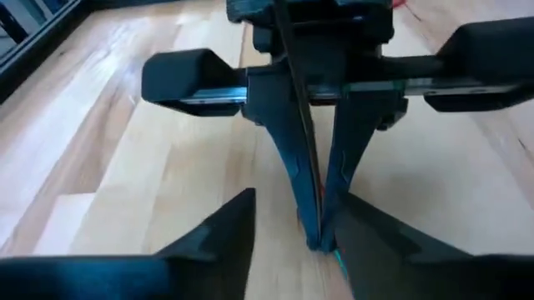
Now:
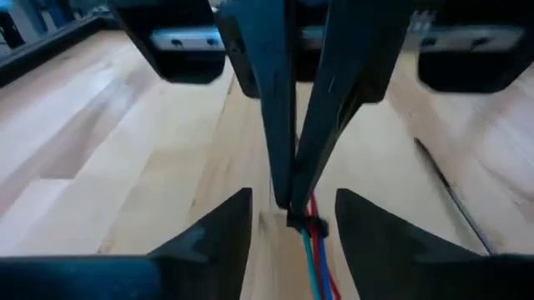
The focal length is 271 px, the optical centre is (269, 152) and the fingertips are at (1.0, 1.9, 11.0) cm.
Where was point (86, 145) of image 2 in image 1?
[102, 151]
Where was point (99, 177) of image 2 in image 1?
[122, 187]
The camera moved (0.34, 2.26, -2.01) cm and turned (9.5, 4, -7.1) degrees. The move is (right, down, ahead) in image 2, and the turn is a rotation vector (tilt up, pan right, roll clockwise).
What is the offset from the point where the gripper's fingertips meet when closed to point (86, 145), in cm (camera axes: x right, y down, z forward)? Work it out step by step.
In image 1: (102, 151)
Lens distortion: small
Without the rotation = (102, 151) rotated by (-9.5, -4, 7.1) degrees = (72, 174)
Disparity in y = 174 - 145 = 29 px
Pixels from centre = 174 - 152 = 22 px
Depth = (focal length × move down - pixels from centre × move ahead) / disparity = (271 × 2.26 - 22 × (-2.01)) / 29 = (612.46 - (-44.22)) / 29 = 656.68 / 29 = 22.6 cm
Right of the camera = (x - centre x) × depth / focal length = (86 - 269) × 22.6 / 271 = -15.3 cm
Down from the camera = (y - centre y) × depth / focal length = (145 - 152) × 22.6 / 271 = -0.6 cm
Offset = (right, down, depth) - fingertips = (-15.3, -0.6, 22.6) - (1.0, 1.9, 11.0) = (-16.3, -2.5, 11.6) cm
If I closed now, would that point be between the fingertips? no
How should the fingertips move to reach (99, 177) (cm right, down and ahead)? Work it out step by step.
In image 1: (122, 187)
Lens distortion: small
Without the rotation = (122, 187) rotated by (-9.5, -4, 7.1) degrees = (85, 215)
Disparity in y = 215 - 177 = 38 px
Pixels from centre = 215 - 152 = 63 px
Depth = (focal length × move down - pixels from centre × move ahead) / disparity = (271 × 2.26 - 63 × (-2.01)) / 38 = (612.46 - (-126.63)) / 38 = 739.09 / 38 = 19.4 cm
Right of the camera ≈ -12.3 cm
Down from the camera ≈ 1.9 cm
Offset = (right, down, depth) - fingertips = (-12.3, 1.9, 19.4) - (1.0, 1.9, 11.0) = (-13.3, 0.0, 8.4) cm
If I closed now, would that point be between the fingertips? no
